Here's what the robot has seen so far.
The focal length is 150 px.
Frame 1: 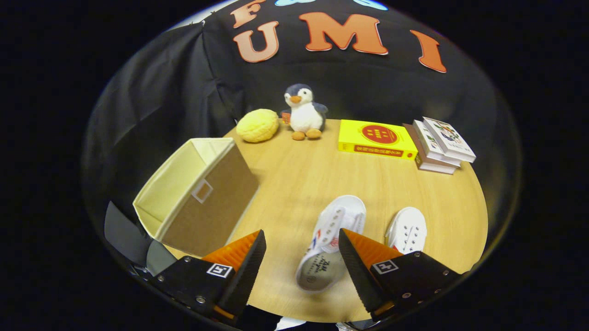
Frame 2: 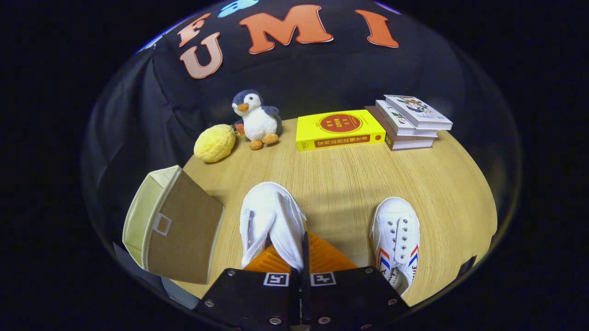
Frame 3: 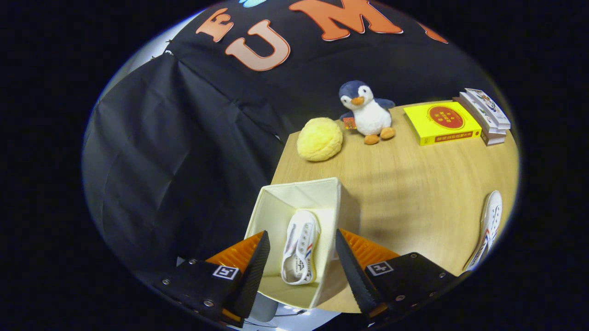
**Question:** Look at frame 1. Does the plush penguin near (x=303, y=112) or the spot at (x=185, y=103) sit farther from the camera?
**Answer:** spot at (x=185, y=103)

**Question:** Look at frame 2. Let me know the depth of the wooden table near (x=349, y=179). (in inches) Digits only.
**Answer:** 12.8

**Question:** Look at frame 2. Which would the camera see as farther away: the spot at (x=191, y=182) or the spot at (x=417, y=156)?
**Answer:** spot at (x=417, y=156)

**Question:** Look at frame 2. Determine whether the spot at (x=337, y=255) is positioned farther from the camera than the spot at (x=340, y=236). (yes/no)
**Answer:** no

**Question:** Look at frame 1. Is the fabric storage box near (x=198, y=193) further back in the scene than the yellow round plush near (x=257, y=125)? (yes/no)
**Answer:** no

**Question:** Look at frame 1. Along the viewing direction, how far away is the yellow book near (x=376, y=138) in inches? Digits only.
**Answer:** 16.8

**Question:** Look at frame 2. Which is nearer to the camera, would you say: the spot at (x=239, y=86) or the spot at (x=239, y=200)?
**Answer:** spot at (x=239, y=200)

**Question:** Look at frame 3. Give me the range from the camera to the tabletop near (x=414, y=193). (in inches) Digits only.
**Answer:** 11.1

